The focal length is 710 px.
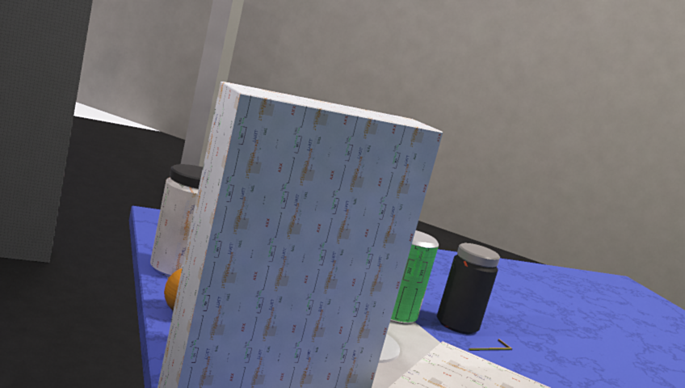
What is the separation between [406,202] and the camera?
67.5 cm

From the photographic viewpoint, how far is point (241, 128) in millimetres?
583

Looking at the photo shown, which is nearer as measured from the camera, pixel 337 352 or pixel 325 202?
pixel 325 202

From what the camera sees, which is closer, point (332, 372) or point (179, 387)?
point (179, 387)

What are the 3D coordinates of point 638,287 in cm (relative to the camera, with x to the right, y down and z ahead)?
(63.8, 20.1, 153.4)

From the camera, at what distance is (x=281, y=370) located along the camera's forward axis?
67.3 centimetres

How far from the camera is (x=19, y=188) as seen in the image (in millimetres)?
2391

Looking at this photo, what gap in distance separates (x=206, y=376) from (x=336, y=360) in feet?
0.43

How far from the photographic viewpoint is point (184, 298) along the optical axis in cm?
64.3

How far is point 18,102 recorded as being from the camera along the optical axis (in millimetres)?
2314

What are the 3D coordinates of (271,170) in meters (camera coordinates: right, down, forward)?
(-0.060, -0.020, 0.606)

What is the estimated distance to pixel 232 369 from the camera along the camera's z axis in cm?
64.9

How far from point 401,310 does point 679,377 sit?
44.6 centimetres

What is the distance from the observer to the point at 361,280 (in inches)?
26.79

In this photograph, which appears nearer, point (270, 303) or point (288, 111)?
point (288, 111)

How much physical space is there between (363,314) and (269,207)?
6.12 inches

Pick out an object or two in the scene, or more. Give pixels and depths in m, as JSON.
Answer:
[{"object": "jar", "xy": [468, 288], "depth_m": 1.001}, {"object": "hex key", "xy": [492, 348], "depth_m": 0.987}]

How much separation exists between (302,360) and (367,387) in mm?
87
